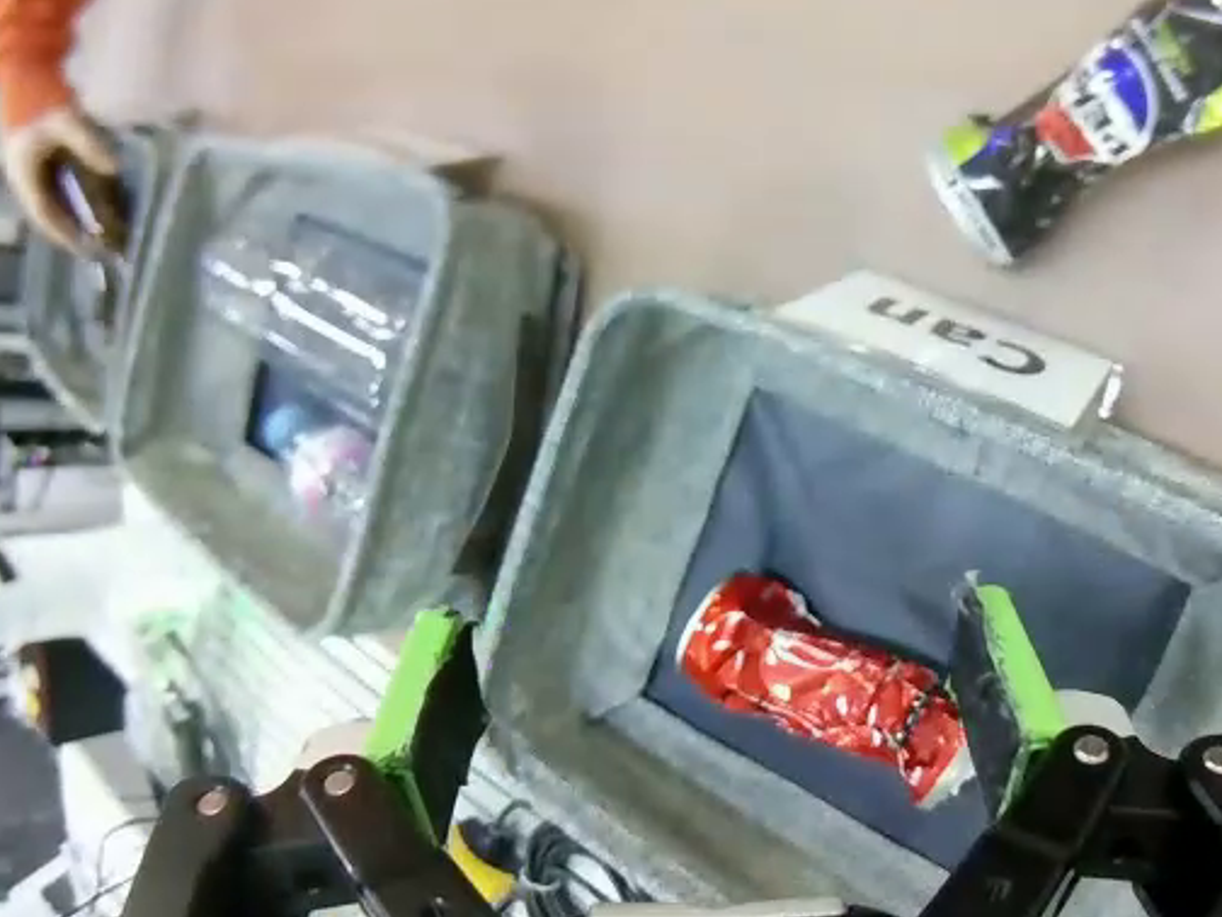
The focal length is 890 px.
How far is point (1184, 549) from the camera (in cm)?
29.0
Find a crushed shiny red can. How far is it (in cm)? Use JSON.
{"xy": [828, 687], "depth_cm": 33.1}
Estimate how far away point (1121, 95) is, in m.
0.271
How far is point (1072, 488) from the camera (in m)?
0.314
